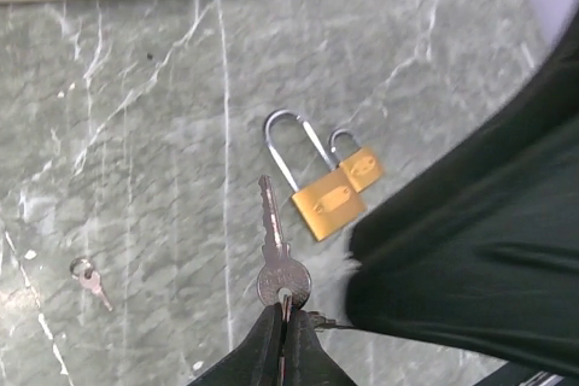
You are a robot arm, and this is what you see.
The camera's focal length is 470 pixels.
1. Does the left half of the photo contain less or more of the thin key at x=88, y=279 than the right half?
more
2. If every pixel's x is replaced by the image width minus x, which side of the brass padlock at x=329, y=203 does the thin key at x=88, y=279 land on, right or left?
right
